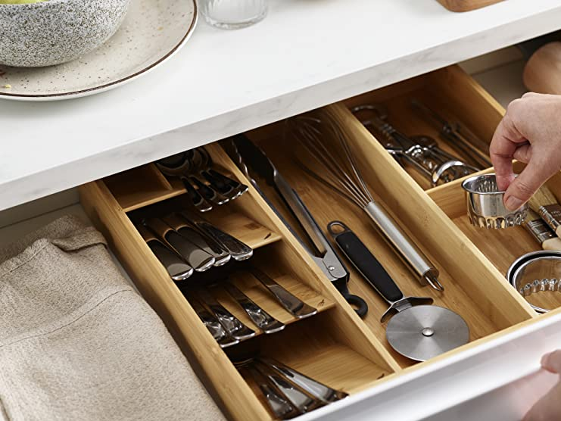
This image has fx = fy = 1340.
Question: How far back from the lens is the fluted cookie cutter seen at x=553, y=275?
[a] 91 cm
[b] 192 cm
[c] 132 cm
[d] 279 cm
Answer: c

